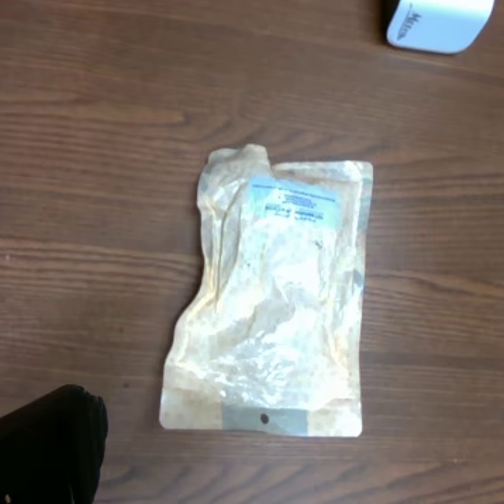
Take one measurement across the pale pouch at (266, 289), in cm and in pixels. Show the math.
Real size ≈ 13.1 cm
Edges: (201, 286), (362, 295)
Apparent size = √((362 − 201)² + (295 − 286)²) = 161 px
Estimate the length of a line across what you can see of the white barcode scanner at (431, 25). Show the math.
Real size ≈ 8.8 cm
Edges: (387, 25), (483, 25)
Apparent size = 483 − 387 = 96 px
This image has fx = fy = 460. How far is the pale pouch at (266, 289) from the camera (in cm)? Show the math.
Distance = focal length × real size ÷ apparent size = 460 × 13.1 ÷ 161 = 37.4 cm
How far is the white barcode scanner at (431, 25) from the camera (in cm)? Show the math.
Distance = focal length × real size ÷ apparent size = 460 × 8.8 ÷ 96 = 42.2 cm
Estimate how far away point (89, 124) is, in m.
0.370
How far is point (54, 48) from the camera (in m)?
0.373
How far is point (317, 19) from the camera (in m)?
0.434
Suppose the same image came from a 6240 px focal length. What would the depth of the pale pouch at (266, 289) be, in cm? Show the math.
Distance = focal length × real size ÷ apparent size = 6240 × 13.1 ÷ 161 = 507.7 cm
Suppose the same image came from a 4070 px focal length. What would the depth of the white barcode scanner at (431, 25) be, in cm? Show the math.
Distance = focal length × real size ÷ apparent size = 4070 × 8.8 ÷ 96 = 373.1 cm
